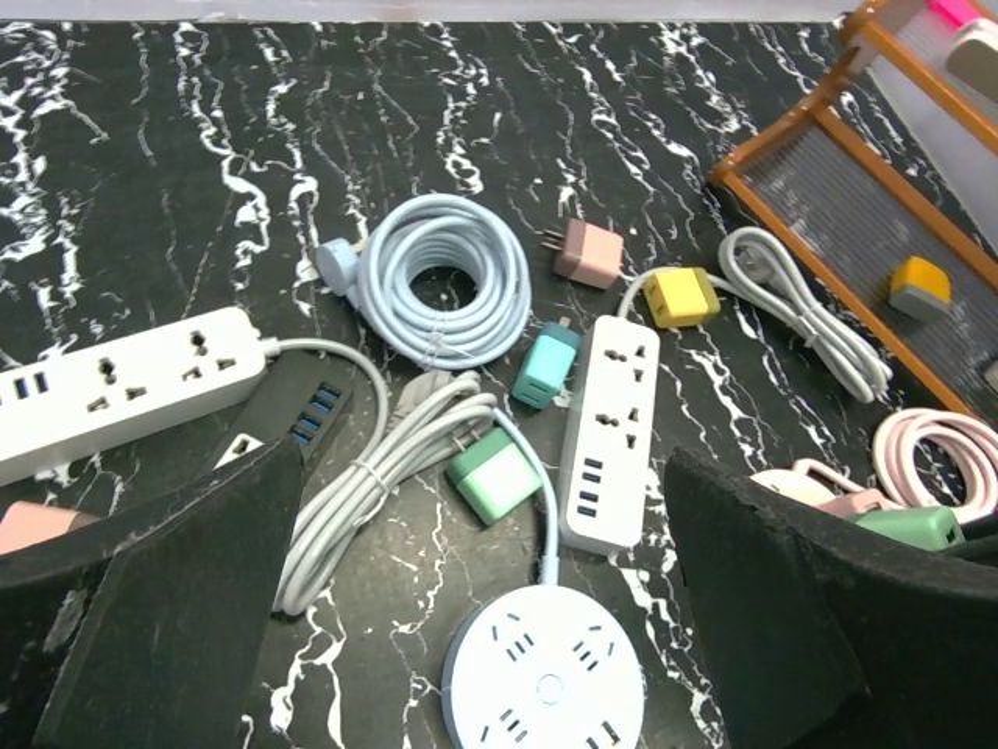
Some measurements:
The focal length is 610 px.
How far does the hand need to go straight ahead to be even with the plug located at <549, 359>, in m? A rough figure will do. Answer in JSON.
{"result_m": 0.18}
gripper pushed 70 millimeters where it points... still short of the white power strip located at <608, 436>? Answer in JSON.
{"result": true}
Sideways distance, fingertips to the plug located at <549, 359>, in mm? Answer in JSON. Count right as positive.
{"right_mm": 40}
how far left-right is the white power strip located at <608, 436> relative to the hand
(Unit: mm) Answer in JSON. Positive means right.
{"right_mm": 78}
